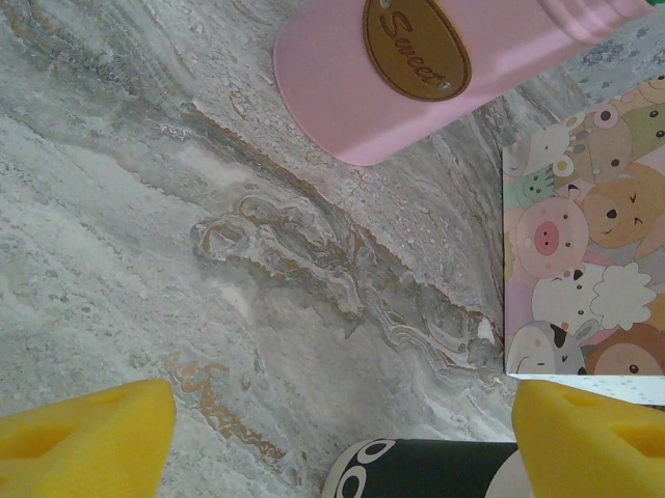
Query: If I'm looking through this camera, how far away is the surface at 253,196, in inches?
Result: Roughly 8.2 inches.
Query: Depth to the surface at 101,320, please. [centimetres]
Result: 15.6 centimetres.
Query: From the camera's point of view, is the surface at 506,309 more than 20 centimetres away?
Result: yes
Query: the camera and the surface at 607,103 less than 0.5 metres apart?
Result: yes
